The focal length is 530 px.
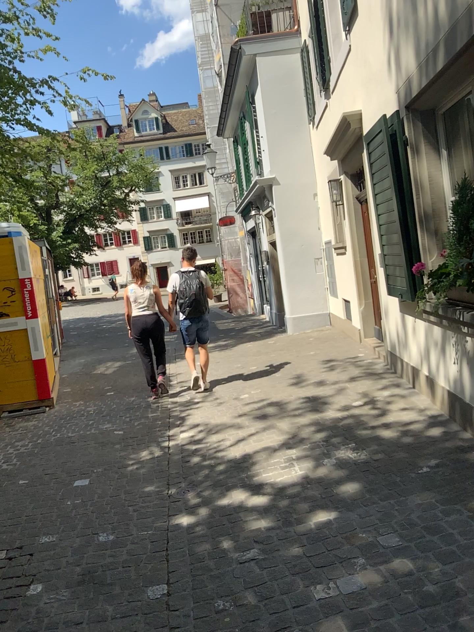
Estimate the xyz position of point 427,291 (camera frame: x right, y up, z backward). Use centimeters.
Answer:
(152, 18, -425)

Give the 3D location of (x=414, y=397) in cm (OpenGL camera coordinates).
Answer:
(154, -72, -458)

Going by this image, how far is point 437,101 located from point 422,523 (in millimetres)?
2878

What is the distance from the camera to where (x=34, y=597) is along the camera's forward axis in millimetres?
2551

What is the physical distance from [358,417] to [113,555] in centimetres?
231

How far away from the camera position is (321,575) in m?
2.37

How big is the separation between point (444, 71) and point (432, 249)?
53.6 inches

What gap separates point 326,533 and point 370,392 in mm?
2453

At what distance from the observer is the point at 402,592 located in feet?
7.07

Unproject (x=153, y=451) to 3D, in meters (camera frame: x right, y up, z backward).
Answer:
(-0.71, -1.15, -4.39)

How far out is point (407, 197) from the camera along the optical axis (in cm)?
418

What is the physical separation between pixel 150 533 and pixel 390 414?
2177 millimetres

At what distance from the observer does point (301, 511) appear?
117 inches

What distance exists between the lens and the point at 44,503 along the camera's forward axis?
3.62m

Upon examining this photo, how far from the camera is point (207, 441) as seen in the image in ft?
14.6

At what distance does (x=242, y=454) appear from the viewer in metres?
4.04

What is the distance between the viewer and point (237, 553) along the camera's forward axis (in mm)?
2682

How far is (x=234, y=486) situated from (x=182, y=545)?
2.30 feet
